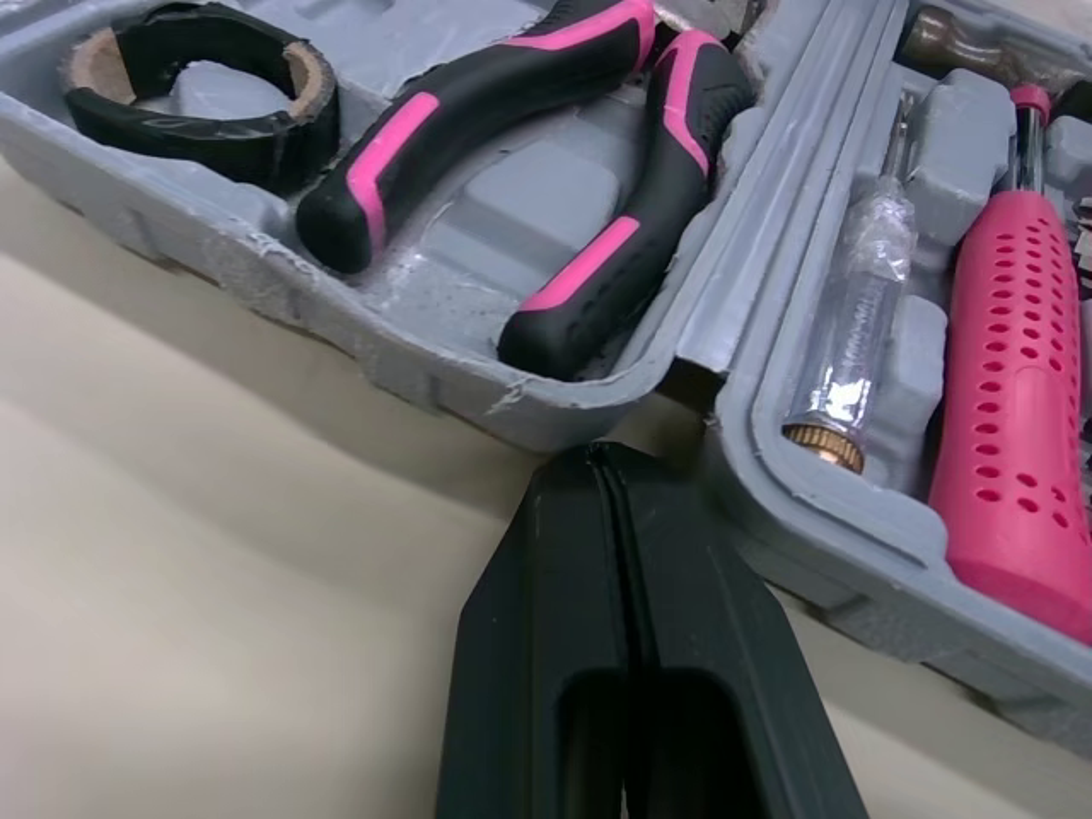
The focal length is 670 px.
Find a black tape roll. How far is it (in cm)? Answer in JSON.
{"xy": [197, 77], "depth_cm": 12.0}
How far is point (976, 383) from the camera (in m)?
0.109
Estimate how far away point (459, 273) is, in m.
0.114
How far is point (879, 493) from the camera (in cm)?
8.9
